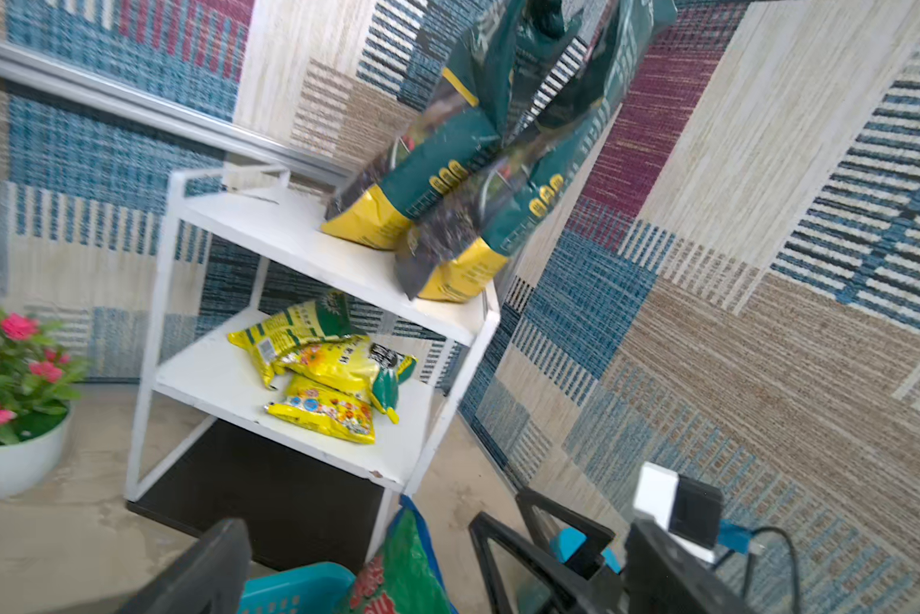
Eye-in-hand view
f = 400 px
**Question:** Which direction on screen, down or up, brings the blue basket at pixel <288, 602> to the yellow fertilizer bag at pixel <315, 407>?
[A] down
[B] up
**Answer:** B

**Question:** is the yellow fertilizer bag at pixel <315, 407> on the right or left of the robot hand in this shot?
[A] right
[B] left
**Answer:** B

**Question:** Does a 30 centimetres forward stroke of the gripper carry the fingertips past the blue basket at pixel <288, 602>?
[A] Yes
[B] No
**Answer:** A

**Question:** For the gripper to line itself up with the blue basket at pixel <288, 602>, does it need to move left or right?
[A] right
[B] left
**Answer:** B

